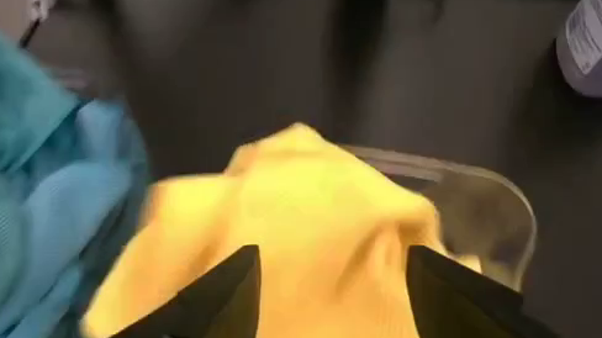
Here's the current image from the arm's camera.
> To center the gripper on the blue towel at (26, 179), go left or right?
left
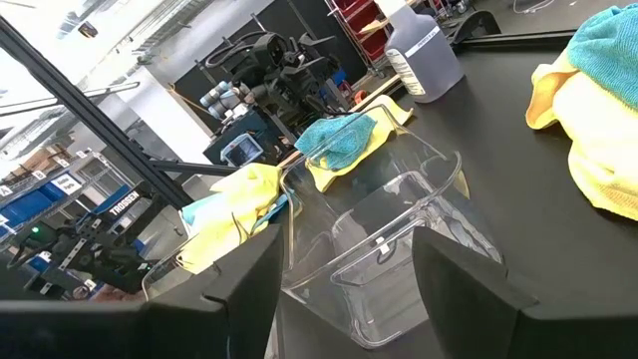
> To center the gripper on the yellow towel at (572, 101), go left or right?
right
